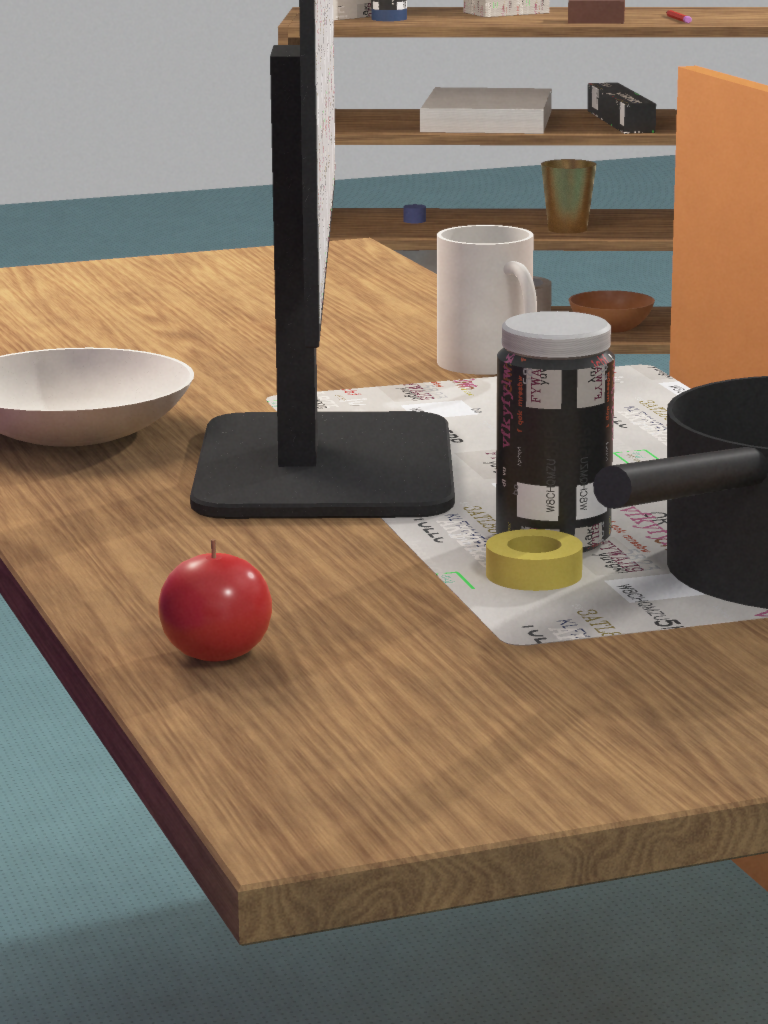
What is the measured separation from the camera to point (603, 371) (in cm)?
150.6

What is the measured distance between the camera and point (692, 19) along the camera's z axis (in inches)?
133.96

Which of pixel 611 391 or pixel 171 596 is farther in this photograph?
pixel 611 391

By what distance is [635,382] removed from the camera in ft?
6.30

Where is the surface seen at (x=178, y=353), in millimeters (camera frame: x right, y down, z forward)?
(-163, -126, 2016)

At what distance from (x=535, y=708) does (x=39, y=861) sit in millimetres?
1407

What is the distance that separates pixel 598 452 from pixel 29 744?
152.1 centimetres

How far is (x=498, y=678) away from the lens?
134.4 centimetres

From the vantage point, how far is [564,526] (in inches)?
59.95

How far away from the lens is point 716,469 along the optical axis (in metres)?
1.36

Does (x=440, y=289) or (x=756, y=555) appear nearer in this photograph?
(x=756, y=555)

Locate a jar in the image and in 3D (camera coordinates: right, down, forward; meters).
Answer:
(554, 424), at (0.101, -0.052, 1.503)

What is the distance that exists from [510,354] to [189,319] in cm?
66.2

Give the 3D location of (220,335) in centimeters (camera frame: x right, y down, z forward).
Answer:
(-13.4, -14.4, 207.2)

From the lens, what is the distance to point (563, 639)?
139.8 cm

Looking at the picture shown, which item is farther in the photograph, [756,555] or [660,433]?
[660,433]

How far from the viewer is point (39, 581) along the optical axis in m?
1.50

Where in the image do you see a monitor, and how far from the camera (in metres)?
(339, 444), 1.730 metres

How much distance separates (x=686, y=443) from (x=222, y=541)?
30.0 cm
